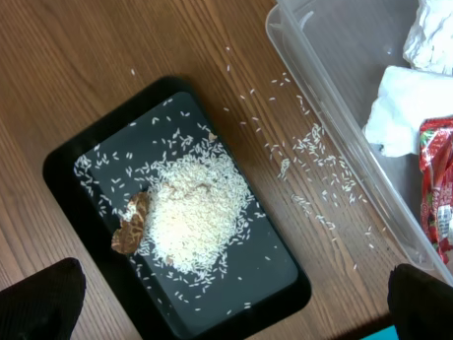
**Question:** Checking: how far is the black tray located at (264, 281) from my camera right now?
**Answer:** 36.0 centimeters

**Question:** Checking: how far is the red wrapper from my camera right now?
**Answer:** 29.5 centimeters

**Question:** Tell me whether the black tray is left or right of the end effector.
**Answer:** right

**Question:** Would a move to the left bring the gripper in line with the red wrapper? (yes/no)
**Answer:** no

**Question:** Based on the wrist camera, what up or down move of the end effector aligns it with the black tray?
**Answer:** 20.5 centimeters down

